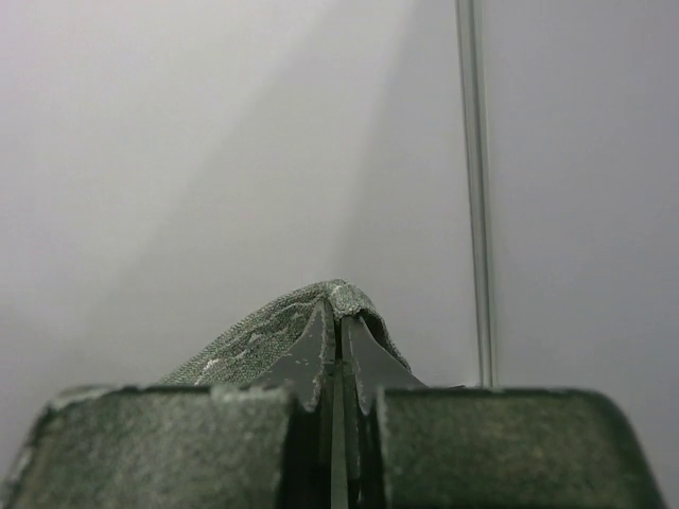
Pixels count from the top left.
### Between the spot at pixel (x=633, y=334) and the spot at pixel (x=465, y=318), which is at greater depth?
the spot at pixel (x=465, y=318)

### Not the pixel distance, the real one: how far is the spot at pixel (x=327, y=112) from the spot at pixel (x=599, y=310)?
0.487 m

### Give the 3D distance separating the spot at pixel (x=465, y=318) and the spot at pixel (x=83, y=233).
0.742 m

